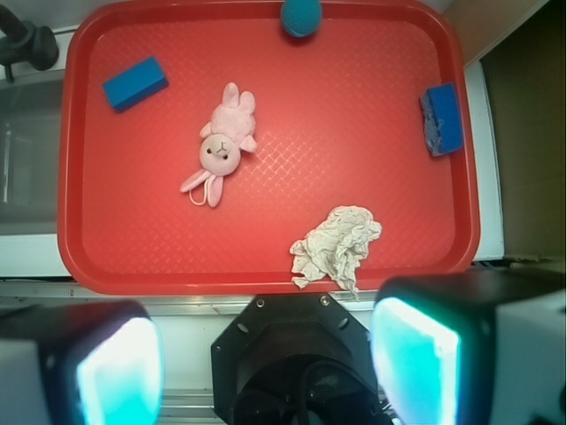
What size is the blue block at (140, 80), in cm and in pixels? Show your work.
Physical size ≈ 6.0 cm
Edge pixels: (108, 99), (162, 69)
Apparent size = √((162 − 108)² + (99 − 69)²) = 62 px
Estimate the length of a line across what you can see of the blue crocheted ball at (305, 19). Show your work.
Physical size ≈ 3.9 cm
Edge pixels: (281, 19), (321, 19)
Apparent size = 321 − 281 = 40 px
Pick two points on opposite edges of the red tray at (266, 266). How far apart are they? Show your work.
Physical size ≈ 40.4 cm
Edge pixels: (61, 147), (472, 147)
Apparent size = 472 − 61 = 411 px
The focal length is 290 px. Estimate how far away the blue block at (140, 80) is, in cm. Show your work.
Distance from the camera = focal length × physical size ÷ apparent size = 290 × 6.0 ÷ 62 = 28.1 cm
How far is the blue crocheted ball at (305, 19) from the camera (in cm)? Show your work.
Distance from the camera = focal length × physical size ÷ apparent size = 290 × 3.9 ÷ 40 = 28.3 cm
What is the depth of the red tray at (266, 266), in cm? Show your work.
Distance from the camera = focal length × physical size ÷ apparent size = 290 × 40.4 ÷ 411 = 28.5 cm
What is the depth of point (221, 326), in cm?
27.6
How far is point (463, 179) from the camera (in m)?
0.284
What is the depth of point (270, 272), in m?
0.278
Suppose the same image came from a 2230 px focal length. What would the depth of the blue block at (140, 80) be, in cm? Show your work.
Distance from the camera = focal length × physical size ÷ apparent size = 2230 × 6.0 ÷ 62 = 215.8 cm
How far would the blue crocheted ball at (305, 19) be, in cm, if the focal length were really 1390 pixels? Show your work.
Distance from the camera = focal length × physical size ÷ apparent size = 1390 × 3.9 ÷ 40 = 135.5 cm
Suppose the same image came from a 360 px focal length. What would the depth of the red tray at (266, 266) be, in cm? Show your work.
Distance from the camera = focal length × physical size ÷ apparent size = 360 × 40.4 ÷ 411 = 35.4 cm
